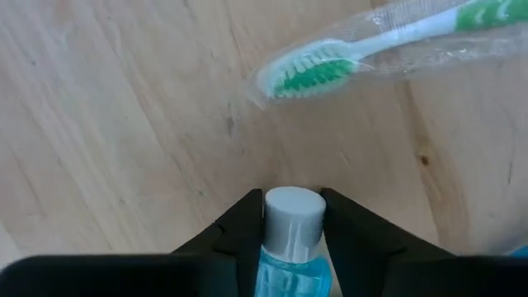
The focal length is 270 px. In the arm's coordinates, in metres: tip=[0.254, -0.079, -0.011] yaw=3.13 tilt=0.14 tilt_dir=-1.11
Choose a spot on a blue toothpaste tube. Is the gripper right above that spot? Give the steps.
Blue toothpaste tube: pixel (293, 240)
Going straight down, the gripper lands at: (290, 197)
Gap right in the picture ≈ 0.000 m
Gap up in the picture ≈ -0.006 m
Picture right, in the arm's axes = (cos(yaw), sin(yaw)) = (cos(3.13), sin(3.13)) = (-1.000, 0.012)
Picture up, in the arm's axes = (-sin(yaw), cos(yaw)) = (-0.012, -1.000)
Move = gap right * picture right + gap up * picture up = 0.000 * (-1.000, 0.012) + (-0.006) * (-0.012, -1.000) = (0.000, 0.006) m
New position = tip + move = (0.254, -0.079) + (0.000, 0.006) = (0.254, -0.073) m
Length of the move = sqrt(0.000^2 + 0.006^2) = 0.006 m
Lined up (within 0.02 m)? 0.006 < 0.02, so yes
